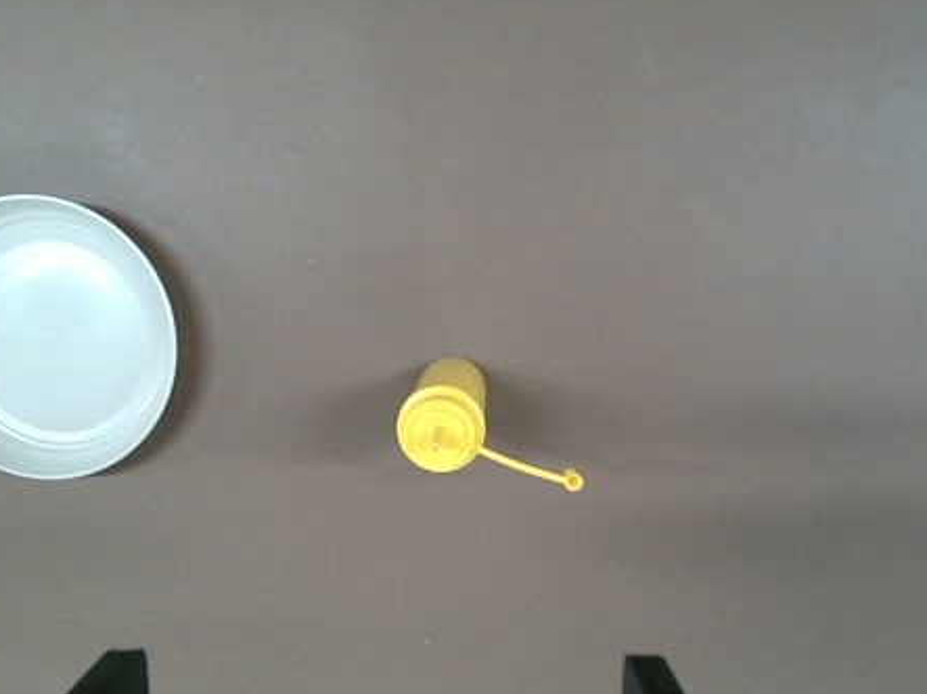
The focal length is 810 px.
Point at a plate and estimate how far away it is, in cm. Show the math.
Pixel: (34, 314)
Opposite edges: (38, 195), (38, 477)
Size in the image = 477 − 195 = 282 px
Actual size ≈ 20.0 cm
Distance = focal length × actual size / size in the image = 810 × 20.0 / 282 = 57.4 cm
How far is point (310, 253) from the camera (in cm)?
56.4
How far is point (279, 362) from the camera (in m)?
0.578
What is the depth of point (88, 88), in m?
0.554
